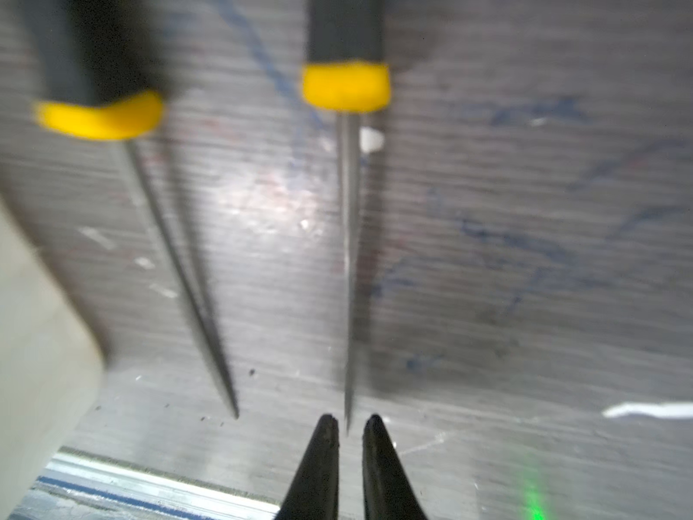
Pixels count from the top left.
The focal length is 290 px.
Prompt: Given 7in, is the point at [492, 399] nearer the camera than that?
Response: yes

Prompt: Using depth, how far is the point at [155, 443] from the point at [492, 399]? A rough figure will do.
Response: 7in

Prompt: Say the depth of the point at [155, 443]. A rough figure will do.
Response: 7in

